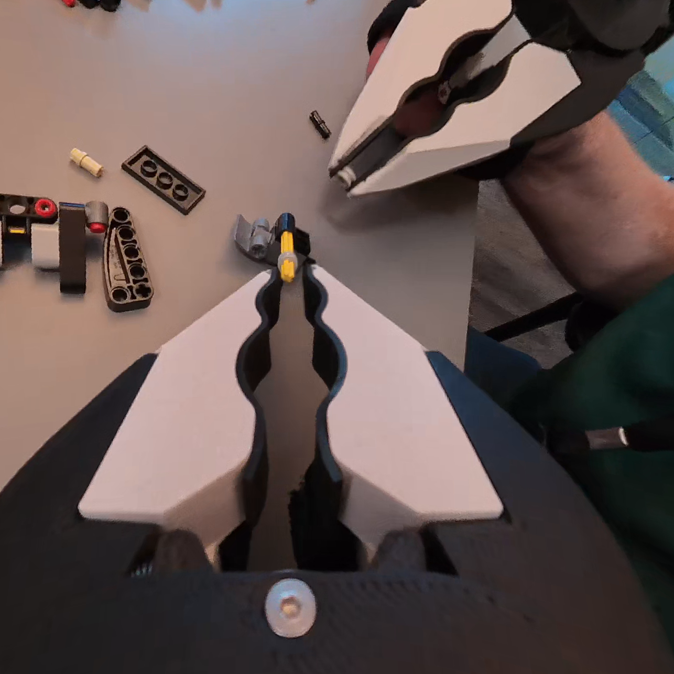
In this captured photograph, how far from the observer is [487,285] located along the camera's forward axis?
155.3 centimetres

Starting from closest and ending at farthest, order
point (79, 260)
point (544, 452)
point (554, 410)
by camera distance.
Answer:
point (544, 452) < point (79, 260) < point (554, 410)

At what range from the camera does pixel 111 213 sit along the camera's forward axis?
0.147 meters

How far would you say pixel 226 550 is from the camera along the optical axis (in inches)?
5.50

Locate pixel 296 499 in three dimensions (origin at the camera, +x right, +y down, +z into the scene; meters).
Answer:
(-0.016, 0.059, 0.158)

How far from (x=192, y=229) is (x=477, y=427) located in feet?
0.460

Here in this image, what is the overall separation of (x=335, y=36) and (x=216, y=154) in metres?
0.154

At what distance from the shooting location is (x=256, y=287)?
11.6 centimetres

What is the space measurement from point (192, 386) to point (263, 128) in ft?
0.580

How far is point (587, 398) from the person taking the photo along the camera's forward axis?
25.4 cm

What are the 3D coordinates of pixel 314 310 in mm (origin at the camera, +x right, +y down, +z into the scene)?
(-7, -8, 121)

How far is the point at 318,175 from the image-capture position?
223 millimetres

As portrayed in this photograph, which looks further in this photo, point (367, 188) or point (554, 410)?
point (554, 410)

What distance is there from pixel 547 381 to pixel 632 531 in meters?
0.127

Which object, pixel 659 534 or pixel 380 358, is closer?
pixel 380 358

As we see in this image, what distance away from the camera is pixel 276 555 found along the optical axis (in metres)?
0.149

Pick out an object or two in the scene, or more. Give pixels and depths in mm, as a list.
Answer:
- thin yellow axle (286,247): 152 mm
- tan pin (86,162): 151 mm
- small grey connector (257,237): 164 mm
- dark flat plate (164,180): 172 mm

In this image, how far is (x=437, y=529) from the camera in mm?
65
